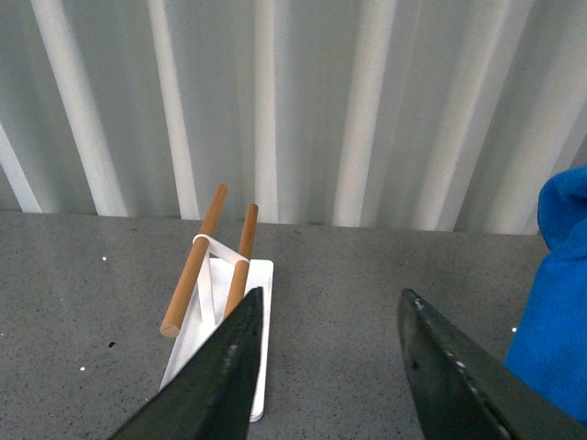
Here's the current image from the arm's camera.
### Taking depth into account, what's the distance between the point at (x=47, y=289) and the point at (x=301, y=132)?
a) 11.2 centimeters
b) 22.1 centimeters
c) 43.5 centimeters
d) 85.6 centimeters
c

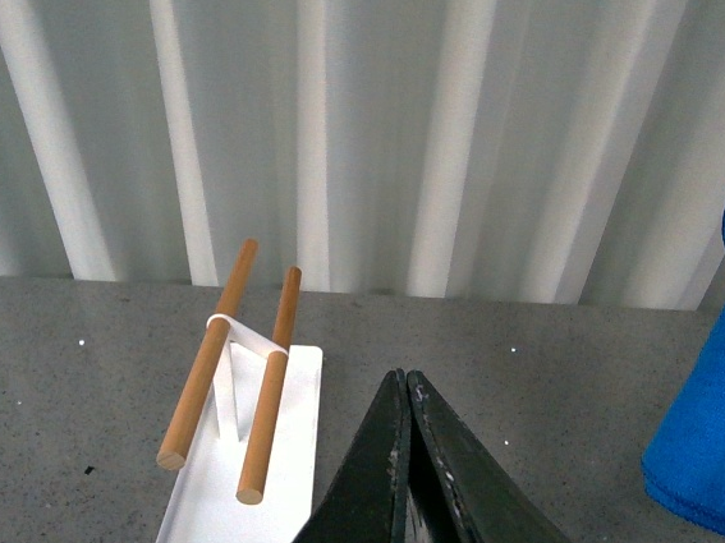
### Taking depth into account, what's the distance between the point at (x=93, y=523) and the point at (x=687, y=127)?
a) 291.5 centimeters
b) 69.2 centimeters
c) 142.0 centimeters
b

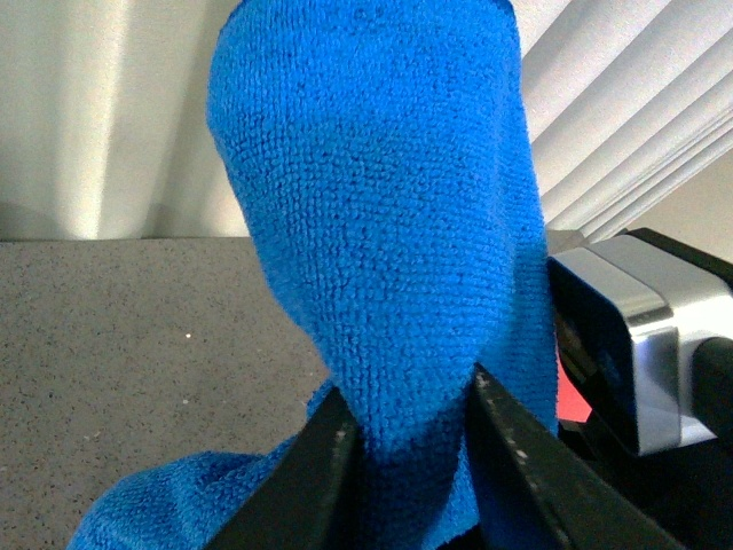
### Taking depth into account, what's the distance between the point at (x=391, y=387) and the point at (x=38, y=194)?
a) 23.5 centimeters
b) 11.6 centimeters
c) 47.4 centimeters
c

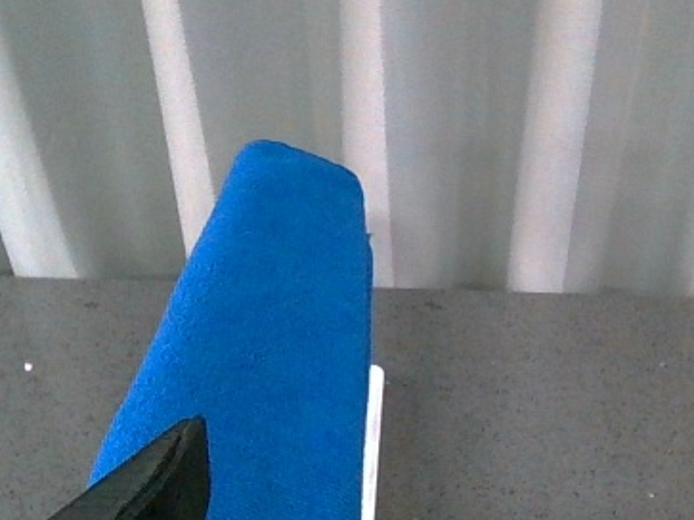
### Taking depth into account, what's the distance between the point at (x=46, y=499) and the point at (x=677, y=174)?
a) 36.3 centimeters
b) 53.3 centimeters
b

